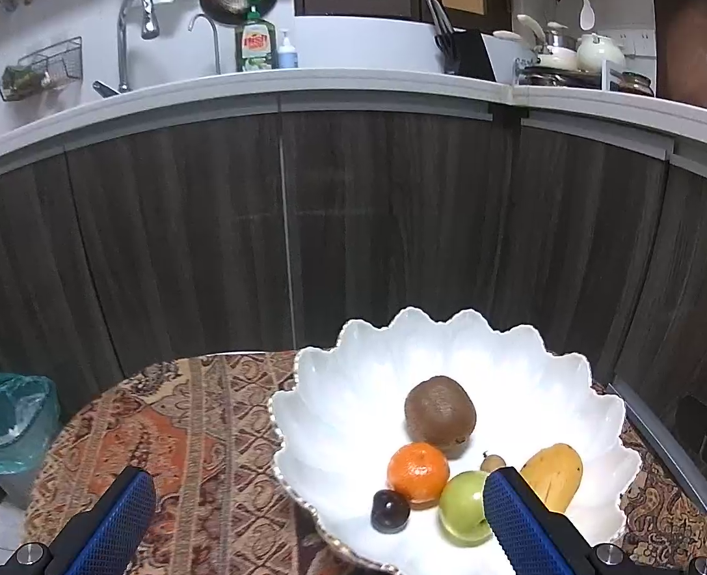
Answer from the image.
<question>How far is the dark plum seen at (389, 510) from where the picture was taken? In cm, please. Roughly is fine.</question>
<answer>Around 23 cm.</answer>
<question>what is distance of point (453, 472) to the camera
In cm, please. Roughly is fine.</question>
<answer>Around 29 cm.</answer>
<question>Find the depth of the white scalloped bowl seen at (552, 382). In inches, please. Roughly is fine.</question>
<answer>Around 13 in.</answer>
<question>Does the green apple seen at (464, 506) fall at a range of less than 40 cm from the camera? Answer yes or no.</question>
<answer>Yes.</answer>
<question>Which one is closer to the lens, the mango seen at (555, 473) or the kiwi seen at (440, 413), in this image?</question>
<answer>The mango.</answer>
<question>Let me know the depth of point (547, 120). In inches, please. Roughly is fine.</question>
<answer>Around 24 in.</answer>
